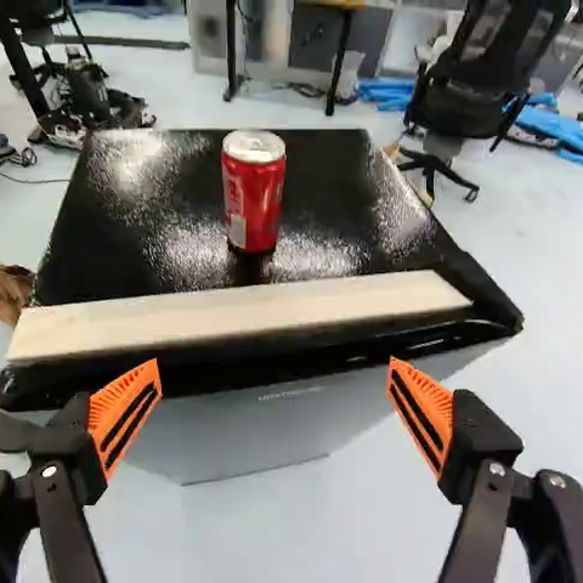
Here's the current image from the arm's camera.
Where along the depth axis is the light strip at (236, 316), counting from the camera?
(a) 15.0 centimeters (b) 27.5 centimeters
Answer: b
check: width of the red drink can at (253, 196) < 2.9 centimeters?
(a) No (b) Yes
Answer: a
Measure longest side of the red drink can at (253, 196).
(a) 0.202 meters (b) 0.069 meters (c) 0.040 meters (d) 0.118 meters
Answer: d
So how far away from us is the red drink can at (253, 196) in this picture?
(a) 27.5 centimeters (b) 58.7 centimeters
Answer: a
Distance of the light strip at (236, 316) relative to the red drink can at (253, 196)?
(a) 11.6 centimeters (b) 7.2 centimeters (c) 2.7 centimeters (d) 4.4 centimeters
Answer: a
